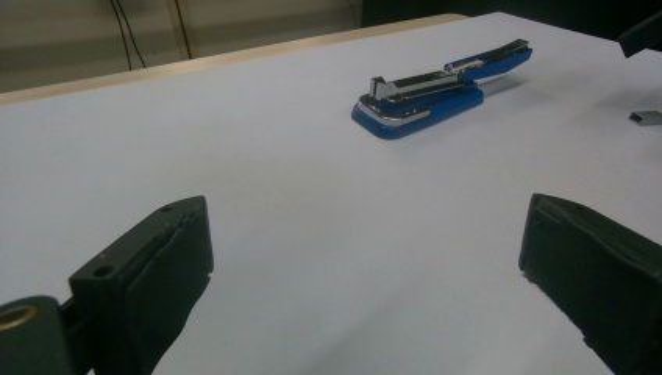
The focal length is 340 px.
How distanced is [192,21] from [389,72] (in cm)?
123.6

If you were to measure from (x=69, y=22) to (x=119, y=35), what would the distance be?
0.461 feet

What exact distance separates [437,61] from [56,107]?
1.366ft

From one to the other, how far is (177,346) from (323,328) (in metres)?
0.066

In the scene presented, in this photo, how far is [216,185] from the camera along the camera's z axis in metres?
0.236

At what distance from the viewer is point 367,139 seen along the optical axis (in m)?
0.283

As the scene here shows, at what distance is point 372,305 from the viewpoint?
0.168m

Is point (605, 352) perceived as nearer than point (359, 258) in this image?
Yes

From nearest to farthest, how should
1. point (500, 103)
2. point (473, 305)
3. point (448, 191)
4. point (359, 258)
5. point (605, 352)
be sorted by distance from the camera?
point (605, 352) → point (473, 305) → point (359, 258) → point (448, 191) → point (500, 103)

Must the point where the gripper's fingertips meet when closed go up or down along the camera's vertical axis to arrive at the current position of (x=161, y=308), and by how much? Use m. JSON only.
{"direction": "down", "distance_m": 0.018}

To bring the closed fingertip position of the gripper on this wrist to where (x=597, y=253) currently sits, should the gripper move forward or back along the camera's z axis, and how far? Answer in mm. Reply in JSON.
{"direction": "back", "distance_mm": 44}

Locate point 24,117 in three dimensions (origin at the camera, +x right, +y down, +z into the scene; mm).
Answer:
(-274, -62, 301)

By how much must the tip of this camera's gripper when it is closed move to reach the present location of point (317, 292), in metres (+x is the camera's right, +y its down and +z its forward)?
(-0.017, 0.048, 0.060)

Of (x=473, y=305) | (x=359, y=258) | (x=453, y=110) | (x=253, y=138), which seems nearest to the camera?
(x=473, y=305)

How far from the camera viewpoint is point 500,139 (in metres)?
0.287

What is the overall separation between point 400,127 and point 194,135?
173 mm

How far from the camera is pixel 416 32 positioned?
51.7 cm

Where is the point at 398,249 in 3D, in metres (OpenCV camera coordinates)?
(0.040, 0.036, 0.195)

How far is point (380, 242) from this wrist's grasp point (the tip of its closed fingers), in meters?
0.092

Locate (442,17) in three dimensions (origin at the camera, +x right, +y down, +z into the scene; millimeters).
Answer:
(220, -330, 655)

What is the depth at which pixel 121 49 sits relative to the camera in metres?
1.215

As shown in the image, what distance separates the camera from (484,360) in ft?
0.487

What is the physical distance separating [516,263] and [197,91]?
32.2cm

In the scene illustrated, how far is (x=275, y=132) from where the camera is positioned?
29.1 centimetres

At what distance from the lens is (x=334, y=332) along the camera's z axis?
6.19 inches

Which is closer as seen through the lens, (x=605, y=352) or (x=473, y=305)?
(x=605, y=352)

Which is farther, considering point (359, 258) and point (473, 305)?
point (359, 258)
